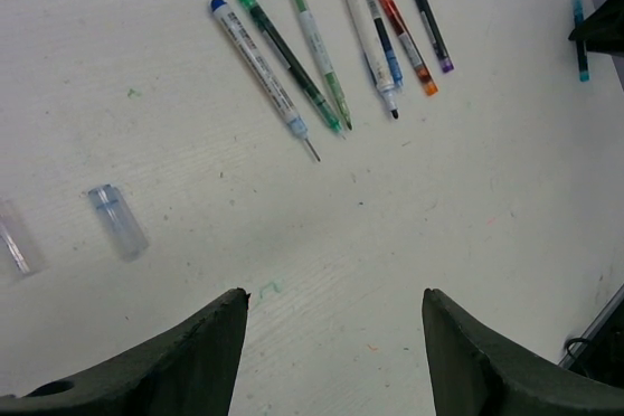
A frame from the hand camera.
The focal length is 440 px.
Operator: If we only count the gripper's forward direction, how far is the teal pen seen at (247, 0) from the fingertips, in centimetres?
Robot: Roughly 23.1 cm.
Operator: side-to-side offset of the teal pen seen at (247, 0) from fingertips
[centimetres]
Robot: 7.1 cm left.
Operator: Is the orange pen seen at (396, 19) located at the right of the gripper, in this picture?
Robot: Yes.
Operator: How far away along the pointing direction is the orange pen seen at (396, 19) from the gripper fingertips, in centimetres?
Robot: Roughly 29.2 cm.
